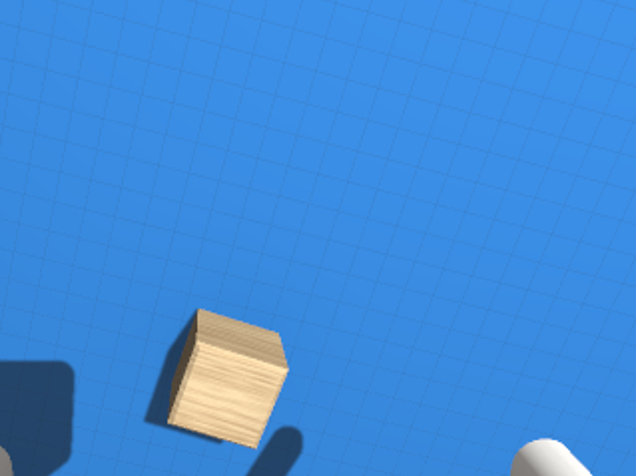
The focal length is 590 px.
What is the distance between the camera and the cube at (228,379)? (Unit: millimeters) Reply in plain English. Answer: Estimated at 165 mm.
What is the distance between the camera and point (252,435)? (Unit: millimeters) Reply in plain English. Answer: Estimated at 171 mm.
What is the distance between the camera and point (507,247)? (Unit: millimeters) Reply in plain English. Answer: Estimated at 199 mm.
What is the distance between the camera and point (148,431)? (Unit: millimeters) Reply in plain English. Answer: Estimated at 195 mm.
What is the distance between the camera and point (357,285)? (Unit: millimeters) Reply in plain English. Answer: Estimated at 194 mm.
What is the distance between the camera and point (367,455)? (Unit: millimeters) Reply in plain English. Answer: Estimated at 211 mm.
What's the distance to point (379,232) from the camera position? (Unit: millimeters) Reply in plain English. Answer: It's about 190 mm away.
